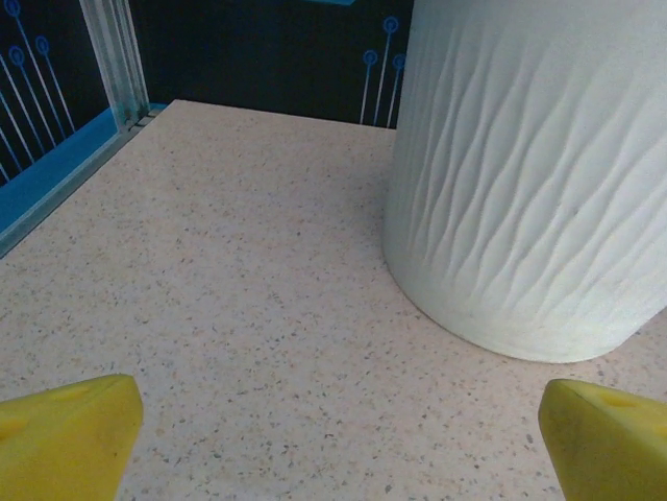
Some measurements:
**Range to pixel (x=334, y=104)? Answer in a sentence.**
Pixel (x=334, y=104) has a depth from the camera of 54.2cm.

**distance camera pixel (x=622, y=156)
Answer in a sentence.**
The depth of pixel (x=622, y=156) is 17.4cm.

**hey which is further back, pixel (x=451, y=33) or pixel (x=253, y=329)
Answer in a sentence.**
Comparing pixel (x=451, y=33) with pixel (x=253, y=329), the object at greater depth is pixel (x=253, y=329).

**Say the depth of pixel (x=25, y=19). Answer in a sentence.**
Pixel (x=25, y=19) is at a depth of 39.2cm.

